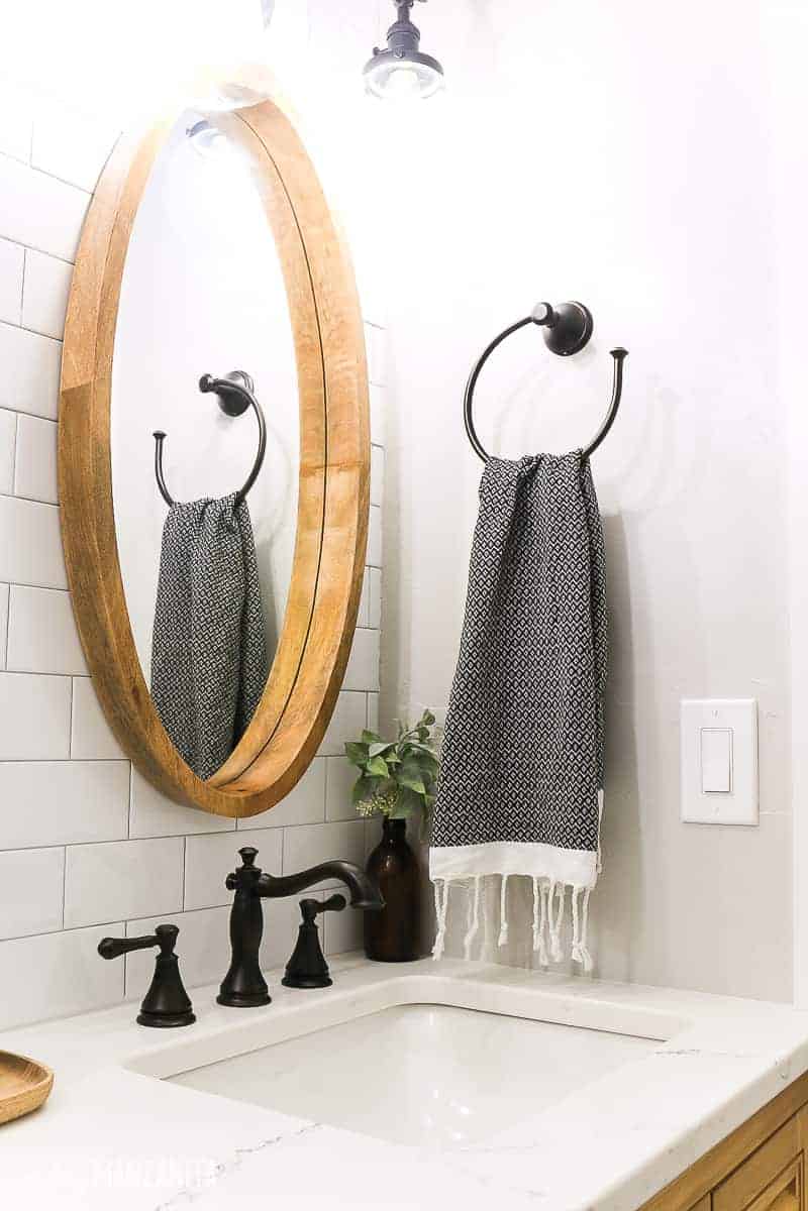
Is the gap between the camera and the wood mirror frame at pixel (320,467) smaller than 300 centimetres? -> yes
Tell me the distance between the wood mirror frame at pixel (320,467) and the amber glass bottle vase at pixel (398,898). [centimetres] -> about 44.8 centimetres
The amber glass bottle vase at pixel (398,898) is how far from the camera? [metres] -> about 1.781 metres
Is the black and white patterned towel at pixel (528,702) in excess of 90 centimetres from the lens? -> yes
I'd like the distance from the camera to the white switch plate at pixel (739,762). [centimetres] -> about 165.1 centimetres
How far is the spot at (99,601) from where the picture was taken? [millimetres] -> about 1532 millimetres
